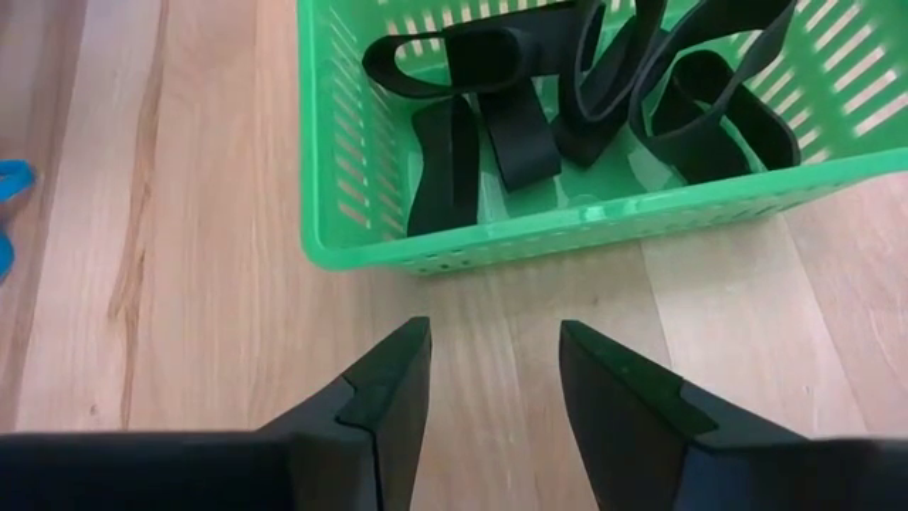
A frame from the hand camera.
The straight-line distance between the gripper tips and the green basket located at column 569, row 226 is 0.030 m.
